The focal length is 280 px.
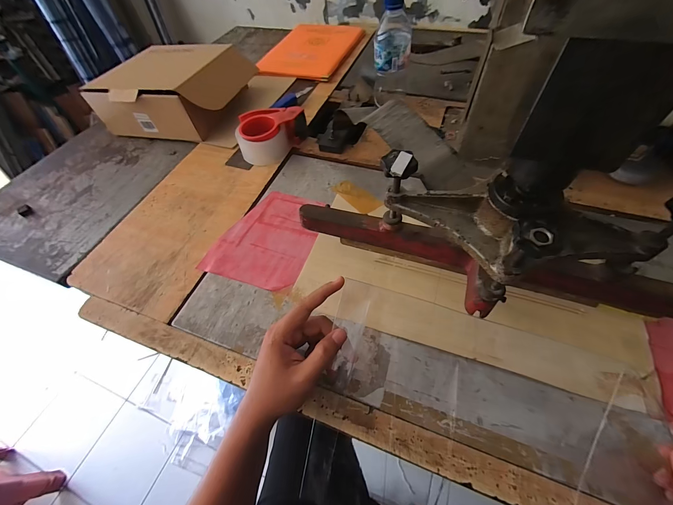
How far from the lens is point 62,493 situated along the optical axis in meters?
1.057

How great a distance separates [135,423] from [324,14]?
2.094 m

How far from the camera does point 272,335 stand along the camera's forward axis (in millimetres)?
297

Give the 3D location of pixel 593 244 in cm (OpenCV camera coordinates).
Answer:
(24.6, -0.7, 27.3)

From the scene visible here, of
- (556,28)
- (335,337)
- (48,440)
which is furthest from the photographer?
(48,440)

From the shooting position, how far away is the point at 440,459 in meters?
0.303

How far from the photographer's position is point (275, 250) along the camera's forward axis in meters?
0.470

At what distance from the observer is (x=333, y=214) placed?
39.3 centimetres

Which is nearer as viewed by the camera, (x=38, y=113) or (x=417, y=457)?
(x=417, y=457)

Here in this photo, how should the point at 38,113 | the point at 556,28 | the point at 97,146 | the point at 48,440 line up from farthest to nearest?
the point at 38,113 > the point at 48,440 > the point at 97,146 > the point at 556,28

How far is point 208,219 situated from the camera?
52.4 centimetres

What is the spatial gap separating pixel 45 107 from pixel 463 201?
99.63 inches

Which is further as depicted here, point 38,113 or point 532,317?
point 38,113

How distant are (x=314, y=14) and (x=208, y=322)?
1727mm

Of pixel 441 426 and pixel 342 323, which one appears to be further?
pixel 342 323

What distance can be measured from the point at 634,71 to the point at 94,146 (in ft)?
3.082

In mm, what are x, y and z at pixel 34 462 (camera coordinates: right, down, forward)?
(-1233, 860, 1164)

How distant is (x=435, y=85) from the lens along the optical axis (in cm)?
72.6

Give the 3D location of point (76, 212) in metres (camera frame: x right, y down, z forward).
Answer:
(-0.510, -0.079, 0.558)

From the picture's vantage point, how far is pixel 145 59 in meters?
0.665

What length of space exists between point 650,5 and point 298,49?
2.960 feet

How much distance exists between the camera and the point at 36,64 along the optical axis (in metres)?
1.601

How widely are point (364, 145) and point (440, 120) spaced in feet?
0.636
